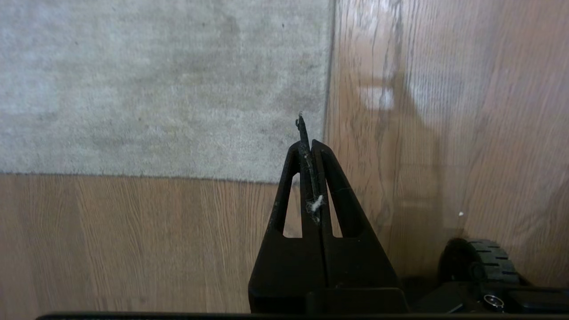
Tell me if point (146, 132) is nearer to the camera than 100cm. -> Yes.
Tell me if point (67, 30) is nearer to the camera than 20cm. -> No.
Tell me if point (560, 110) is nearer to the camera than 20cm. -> No.
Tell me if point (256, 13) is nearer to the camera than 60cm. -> Yes.
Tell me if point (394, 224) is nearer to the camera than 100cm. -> Yes.
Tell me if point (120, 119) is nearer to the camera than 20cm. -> No.
